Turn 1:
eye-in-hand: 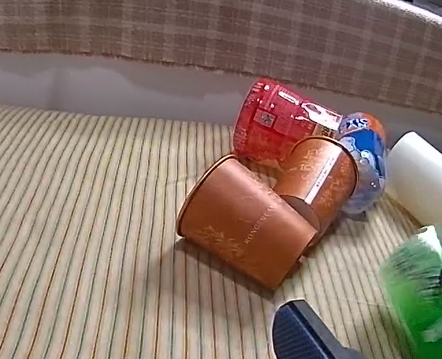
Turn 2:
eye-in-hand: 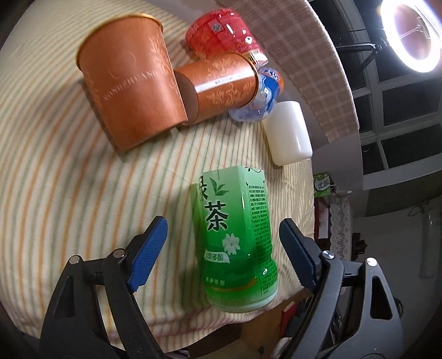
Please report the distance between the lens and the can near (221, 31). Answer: About 145 millimeters.
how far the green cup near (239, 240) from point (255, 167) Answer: It comes to 142 millimeters.
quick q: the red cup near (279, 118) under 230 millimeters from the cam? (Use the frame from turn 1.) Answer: No.
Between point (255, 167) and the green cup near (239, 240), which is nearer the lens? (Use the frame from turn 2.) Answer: The green cup near (239, 240) is closer.
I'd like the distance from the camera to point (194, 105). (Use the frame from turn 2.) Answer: 121 millimeters from the camera.
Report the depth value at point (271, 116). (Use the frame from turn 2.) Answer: The camera is 245 millimeters from point (271, 116).
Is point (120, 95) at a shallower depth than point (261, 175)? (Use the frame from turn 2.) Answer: Yes.
